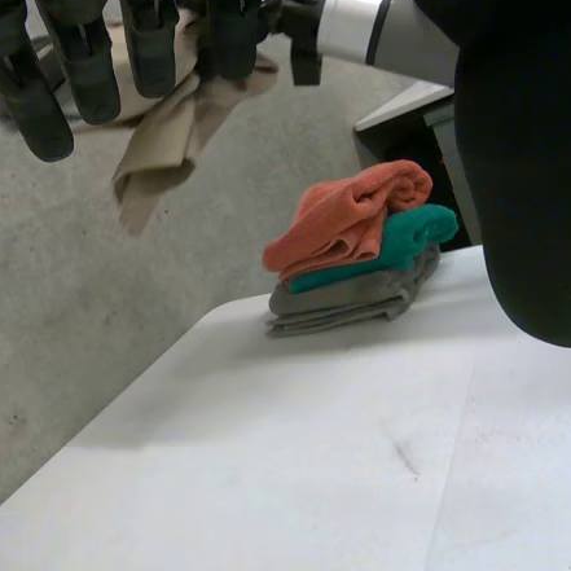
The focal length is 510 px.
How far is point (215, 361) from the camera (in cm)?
75.1
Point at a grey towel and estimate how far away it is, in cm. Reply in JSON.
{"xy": [386, 298], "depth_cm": 60.9}
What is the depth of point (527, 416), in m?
0.38
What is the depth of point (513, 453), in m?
0.36
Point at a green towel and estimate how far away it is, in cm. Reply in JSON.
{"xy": [430, 224], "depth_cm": 61.4}
